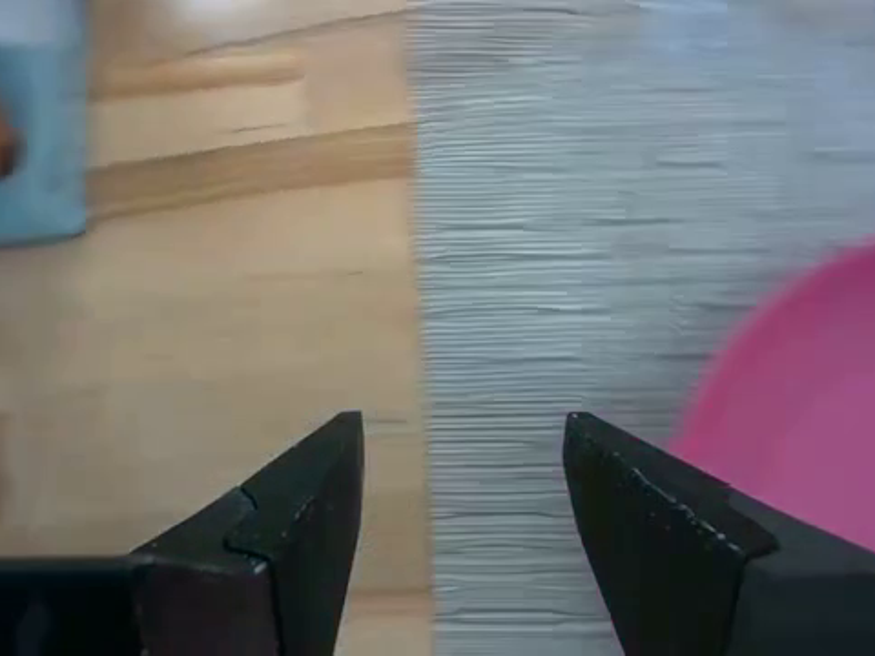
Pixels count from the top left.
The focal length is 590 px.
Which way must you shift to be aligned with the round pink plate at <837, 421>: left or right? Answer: Right
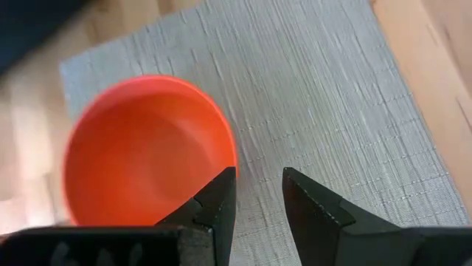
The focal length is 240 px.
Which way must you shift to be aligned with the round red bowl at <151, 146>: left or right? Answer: Left
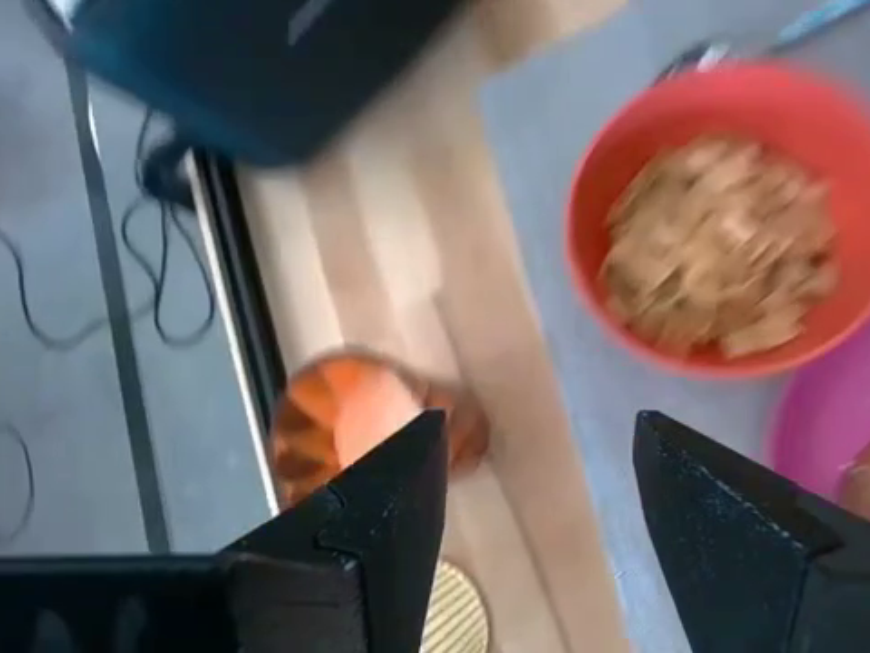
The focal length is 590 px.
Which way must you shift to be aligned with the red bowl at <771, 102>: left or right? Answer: Right
